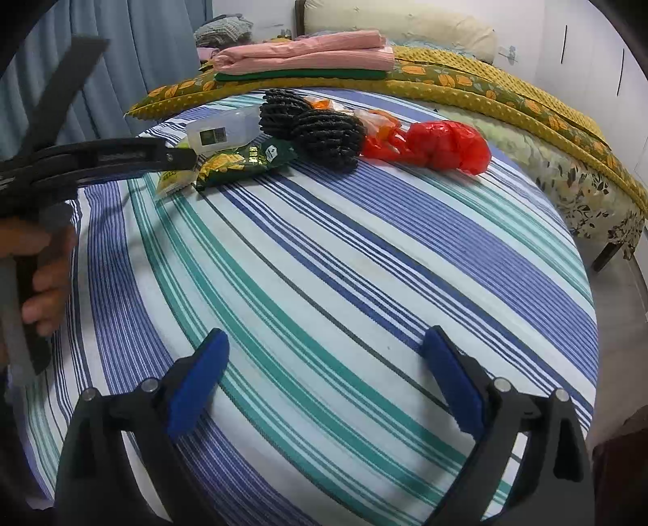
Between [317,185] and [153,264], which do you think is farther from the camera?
[317,185]

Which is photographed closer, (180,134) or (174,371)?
(174,371)

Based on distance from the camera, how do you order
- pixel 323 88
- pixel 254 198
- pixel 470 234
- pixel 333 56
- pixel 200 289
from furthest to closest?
pixel 323 88, pixel 333 56, pixel 254 198, pixel 470 234, pixel 200 289

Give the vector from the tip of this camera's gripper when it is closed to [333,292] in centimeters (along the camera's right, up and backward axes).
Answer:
(0.4, 2.4, -0.2)

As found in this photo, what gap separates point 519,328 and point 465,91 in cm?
48.7

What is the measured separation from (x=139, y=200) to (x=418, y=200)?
25.5cm

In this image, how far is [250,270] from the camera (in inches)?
5.52

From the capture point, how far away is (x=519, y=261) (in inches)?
5.51

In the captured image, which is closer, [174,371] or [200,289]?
[174,371]

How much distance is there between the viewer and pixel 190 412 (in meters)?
0.069

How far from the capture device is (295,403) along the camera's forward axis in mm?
98

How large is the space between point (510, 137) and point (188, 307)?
24.42 inches

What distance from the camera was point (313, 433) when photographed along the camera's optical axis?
0.090 m

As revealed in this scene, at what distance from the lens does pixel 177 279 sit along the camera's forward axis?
5.39 inches

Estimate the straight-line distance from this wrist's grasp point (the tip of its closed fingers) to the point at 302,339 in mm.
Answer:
17

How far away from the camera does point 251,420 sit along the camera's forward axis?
3.63 inches

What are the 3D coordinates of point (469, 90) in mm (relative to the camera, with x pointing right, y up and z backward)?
(295, 358, -344)

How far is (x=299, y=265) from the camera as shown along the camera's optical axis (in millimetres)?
141

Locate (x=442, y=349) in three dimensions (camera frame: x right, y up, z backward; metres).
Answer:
(0.050, -0.034, -0.092)

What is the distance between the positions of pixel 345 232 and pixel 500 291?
10.8 centimetres

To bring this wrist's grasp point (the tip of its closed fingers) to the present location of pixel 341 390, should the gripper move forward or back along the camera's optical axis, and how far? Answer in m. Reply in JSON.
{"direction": "back", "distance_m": 0.028}

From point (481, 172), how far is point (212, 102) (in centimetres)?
46.9

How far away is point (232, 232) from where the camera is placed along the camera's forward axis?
0.518ft

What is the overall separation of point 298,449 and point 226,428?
0.033 meters

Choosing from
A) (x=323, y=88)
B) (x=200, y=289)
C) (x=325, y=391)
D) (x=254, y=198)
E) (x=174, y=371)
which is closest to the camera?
(x=174, y=371)

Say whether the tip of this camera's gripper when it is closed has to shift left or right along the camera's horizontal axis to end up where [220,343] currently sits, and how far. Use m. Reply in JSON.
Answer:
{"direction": "left", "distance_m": 0.048}

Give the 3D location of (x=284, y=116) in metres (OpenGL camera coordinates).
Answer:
(-0.034, 0.134, -0.190)
